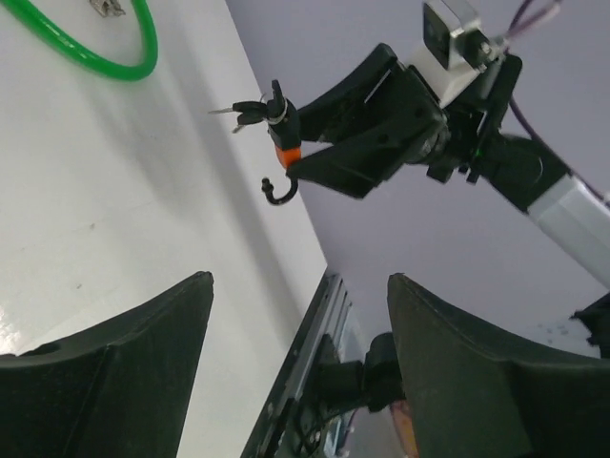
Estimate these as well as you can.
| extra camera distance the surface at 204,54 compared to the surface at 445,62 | 0.23 m |
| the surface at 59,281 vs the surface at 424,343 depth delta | 0.12 m |
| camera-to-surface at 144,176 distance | 0.33 m |
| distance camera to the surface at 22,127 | 0.23 m |
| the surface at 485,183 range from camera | 0.70 m |
